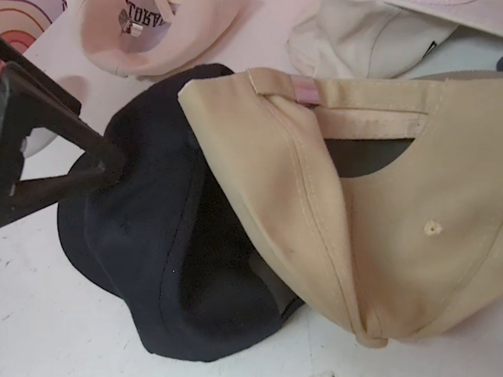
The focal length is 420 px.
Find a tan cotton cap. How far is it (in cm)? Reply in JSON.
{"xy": [405, 244], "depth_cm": 24.1}
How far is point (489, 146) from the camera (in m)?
0.213
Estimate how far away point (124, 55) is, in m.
0.460
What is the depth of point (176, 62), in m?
0.444
